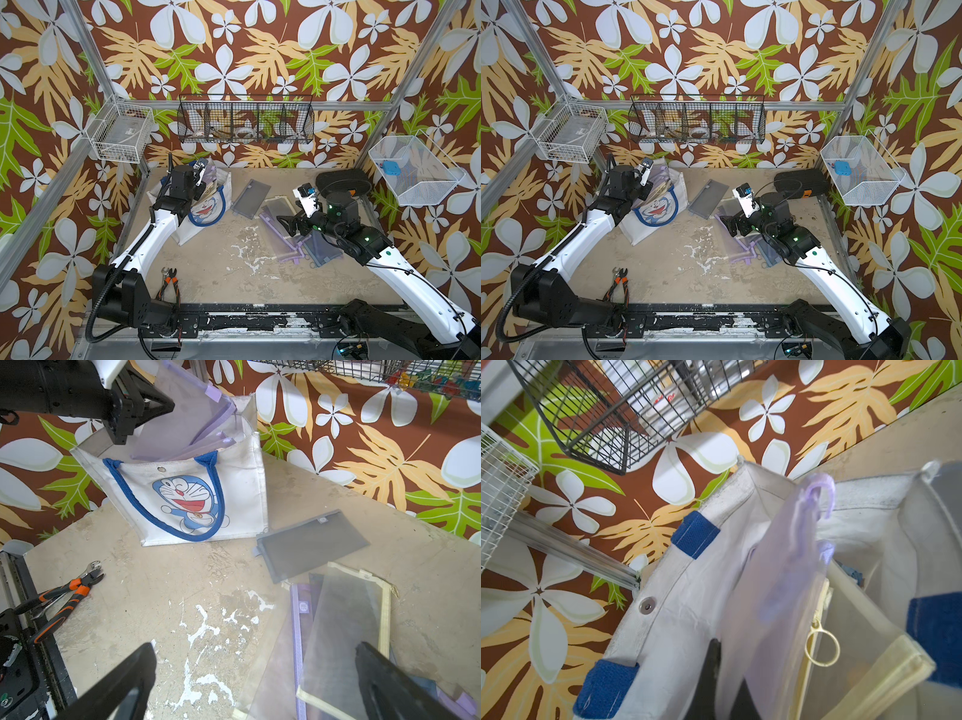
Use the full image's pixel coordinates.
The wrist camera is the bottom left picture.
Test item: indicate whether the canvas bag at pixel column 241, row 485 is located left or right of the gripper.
left
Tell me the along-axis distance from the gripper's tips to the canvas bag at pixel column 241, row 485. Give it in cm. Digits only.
32.3
